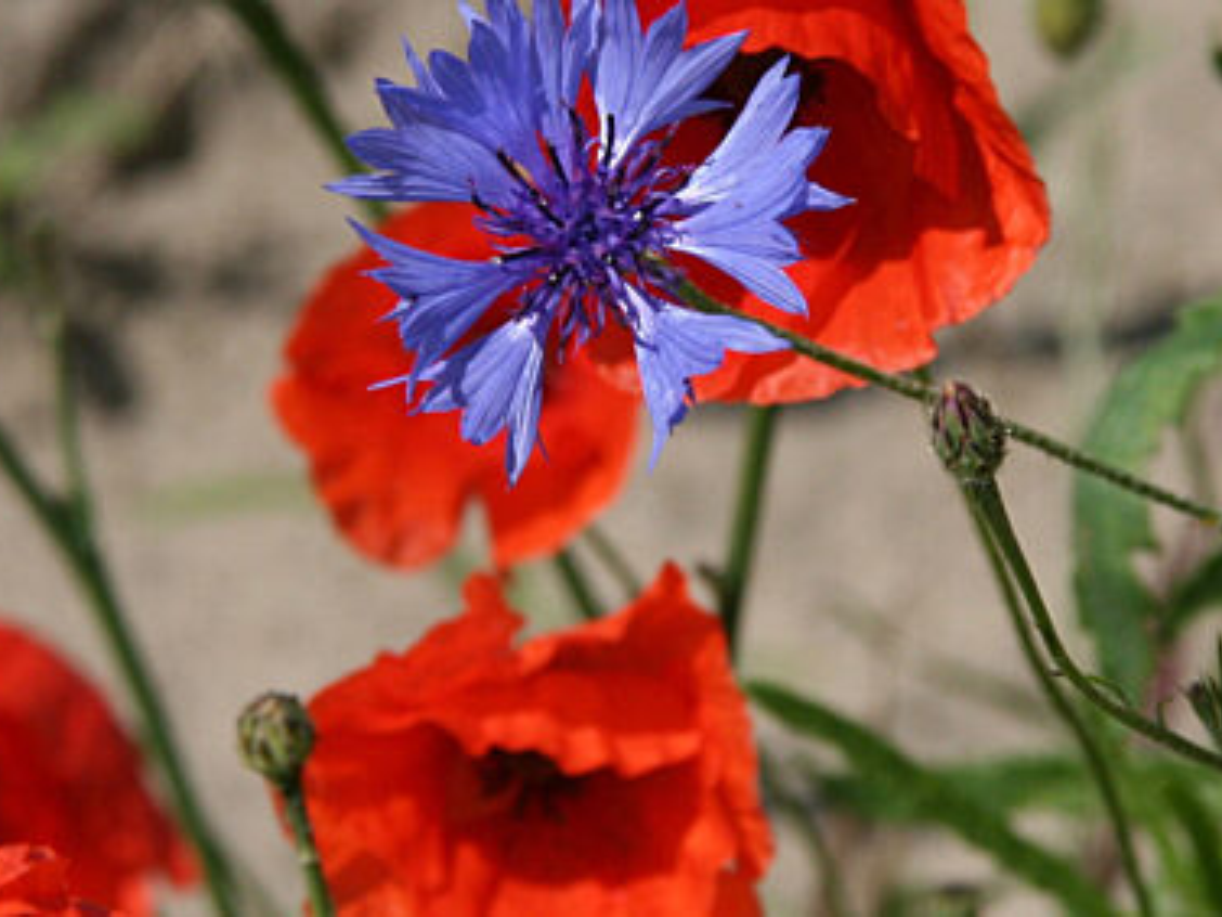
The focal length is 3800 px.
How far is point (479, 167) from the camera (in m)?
0.34
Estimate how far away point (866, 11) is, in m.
0.36
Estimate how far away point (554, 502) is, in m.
0.43
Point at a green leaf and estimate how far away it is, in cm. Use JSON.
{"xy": [1178, 385], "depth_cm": 40.5}
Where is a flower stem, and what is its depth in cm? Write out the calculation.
Position in the image: (745, 521)
Edges: (726, 645), (765, 404)
Size in pixels = sqrt((765 - 726)^2 + (645 - 404)^2) = 244 px
Actual size ≈ 2.7 cm
Depth = focal length * actual size / size in pixels = 3800 * 2.7 / 244 = 42.0 cm
